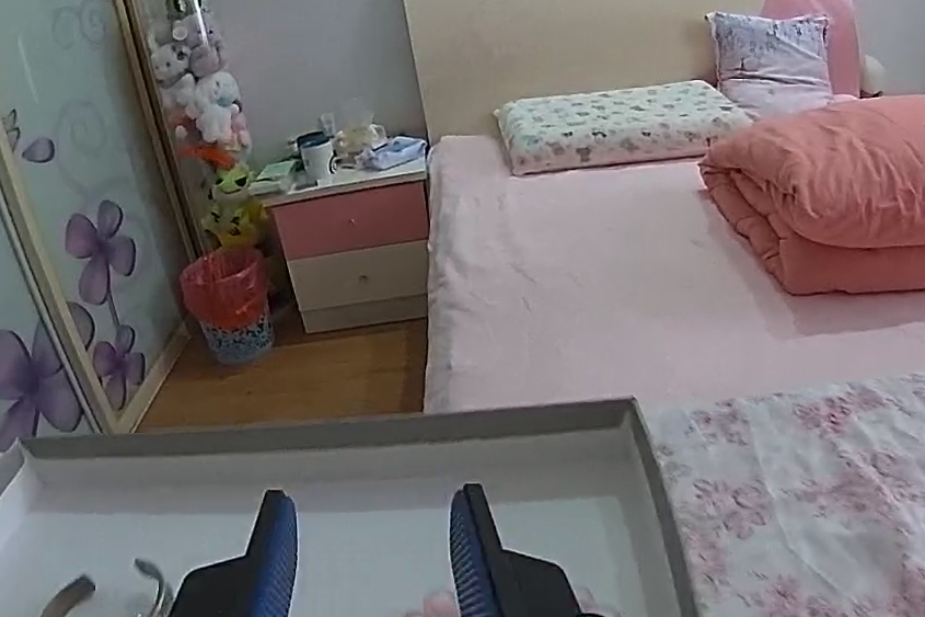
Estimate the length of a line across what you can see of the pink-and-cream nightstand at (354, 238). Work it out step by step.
Actual span ≈ 46.6 cm
Edges: (344, 170), (368, 324)
Span in the image = sqrt((368 - 344)^2 + (324 - 170)^2) = 156 px
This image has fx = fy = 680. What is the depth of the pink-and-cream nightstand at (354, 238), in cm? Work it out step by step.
Distance from the camera = focal length * actual span / span in the image = 680 * 46.6 / 156 = 203.1 cm
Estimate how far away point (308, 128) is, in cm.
212.3
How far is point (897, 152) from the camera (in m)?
0.811
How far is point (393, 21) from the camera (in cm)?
193.7
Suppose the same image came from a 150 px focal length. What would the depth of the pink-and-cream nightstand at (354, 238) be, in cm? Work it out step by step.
Distance from the camera = focal length * actual span / span in the image = 150 * 46.6 / 156 = 44.8 cm
